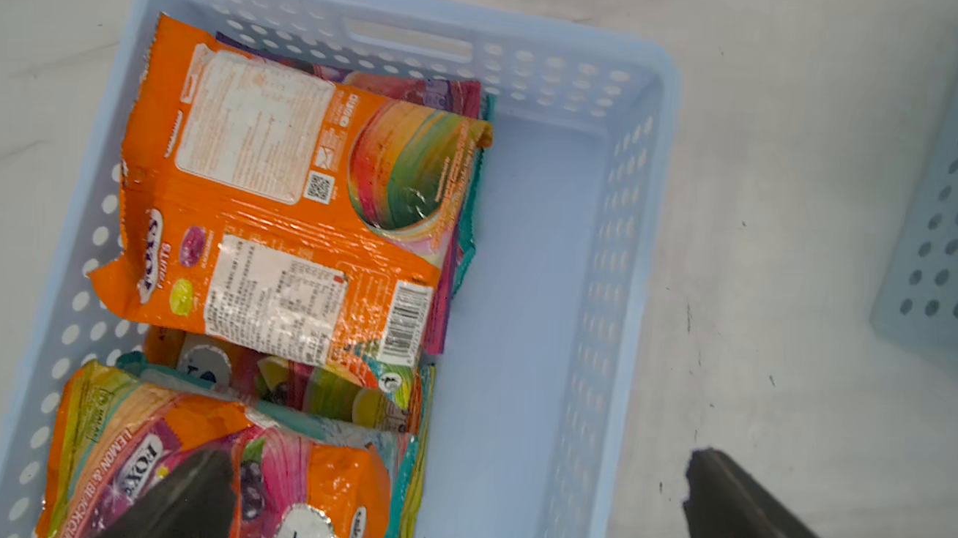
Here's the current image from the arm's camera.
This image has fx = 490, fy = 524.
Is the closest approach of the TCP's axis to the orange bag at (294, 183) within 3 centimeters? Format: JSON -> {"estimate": false}
